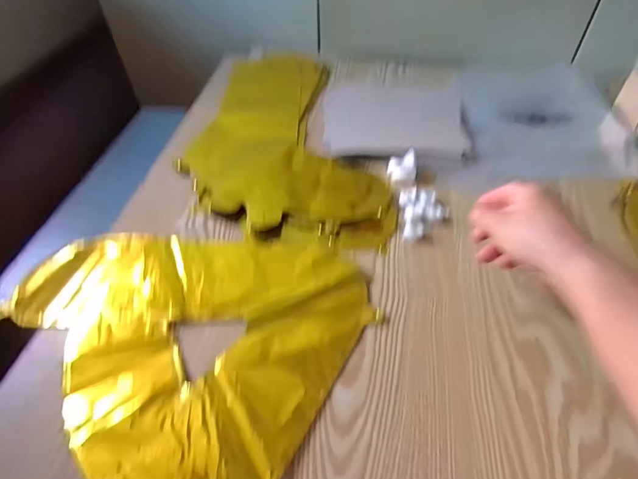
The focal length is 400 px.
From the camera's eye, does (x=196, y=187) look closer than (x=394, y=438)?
No

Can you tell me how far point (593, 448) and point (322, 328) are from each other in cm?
23.3

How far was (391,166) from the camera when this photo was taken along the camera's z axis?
1.767 ft

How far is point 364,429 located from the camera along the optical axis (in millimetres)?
322

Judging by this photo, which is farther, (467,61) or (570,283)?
(467,61)

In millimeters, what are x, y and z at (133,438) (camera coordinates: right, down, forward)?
(-148, 159, 320)

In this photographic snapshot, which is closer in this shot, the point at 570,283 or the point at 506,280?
the point at 570,283

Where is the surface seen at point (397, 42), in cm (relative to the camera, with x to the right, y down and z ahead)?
(14.7, -36.8, 75.0)

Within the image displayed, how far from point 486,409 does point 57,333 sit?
0.392m

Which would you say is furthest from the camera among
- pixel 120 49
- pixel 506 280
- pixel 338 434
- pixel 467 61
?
pixel 120 49

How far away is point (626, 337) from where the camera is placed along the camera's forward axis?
0.261 m

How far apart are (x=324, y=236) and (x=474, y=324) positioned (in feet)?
0.607

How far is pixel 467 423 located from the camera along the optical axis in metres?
0.325

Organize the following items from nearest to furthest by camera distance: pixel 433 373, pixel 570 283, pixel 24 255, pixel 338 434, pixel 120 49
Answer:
pixel 570 283, pixel 338 434, pixel 433 373, pixel 24 255, pixel 120 49

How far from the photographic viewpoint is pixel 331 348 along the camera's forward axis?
1.206ft

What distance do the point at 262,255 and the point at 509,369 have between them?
0.880 ft

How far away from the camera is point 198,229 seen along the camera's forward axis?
18.84 inches

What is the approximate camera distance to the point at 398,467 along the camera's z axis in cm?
30.4

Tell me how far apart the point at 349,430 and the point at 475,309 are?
0.569ft

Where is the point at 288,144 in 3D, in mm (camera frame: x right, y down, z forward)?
(-45, -141, 595)

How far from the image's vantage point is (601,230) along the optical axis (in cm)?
47.1

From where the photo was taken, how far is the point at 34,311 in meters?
0.412

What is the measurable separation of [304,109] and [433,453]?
523 millimetres
